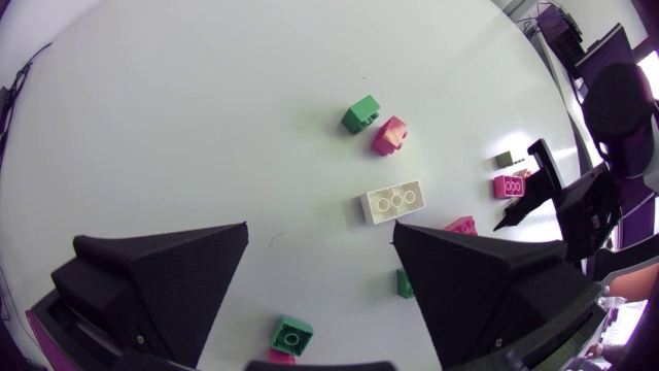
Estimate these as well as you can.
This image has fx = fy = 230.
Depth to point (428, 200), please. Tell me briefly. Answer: The camera is separated from point (428, 200) by 25.2 centimeters.
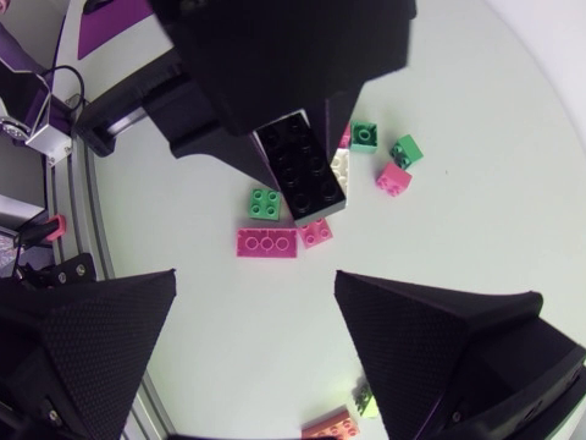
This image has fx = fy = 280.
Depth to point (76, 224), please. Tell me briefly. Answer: The camera is separated from point (76, 224) by 28.4 centimeters.
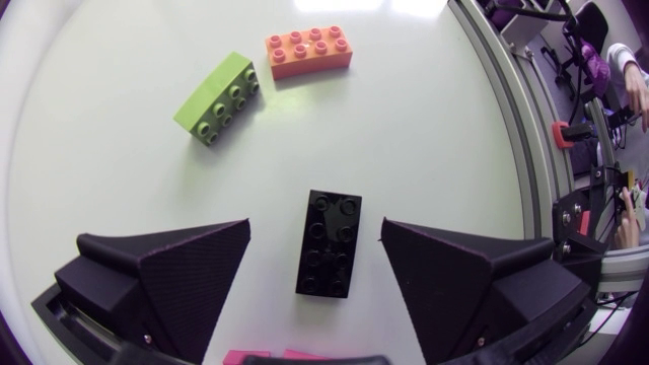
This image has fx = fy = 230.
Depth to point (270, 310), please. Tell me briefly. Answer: The camera is separated from point (270, 310) by 13.2 centimeters.
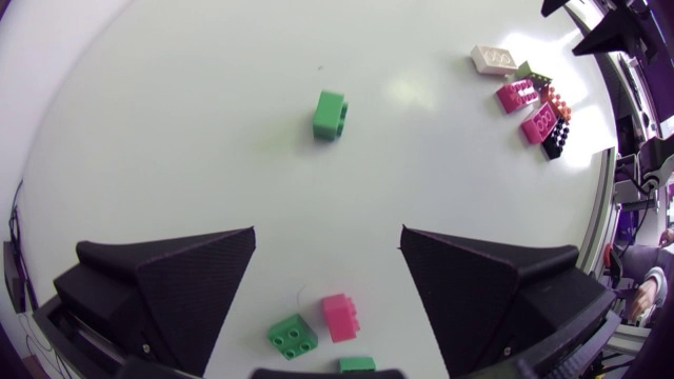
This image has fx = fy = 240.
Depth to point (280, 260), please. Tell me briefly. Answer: The camera is separated from point (280, 260) by 19.0 centimeters.
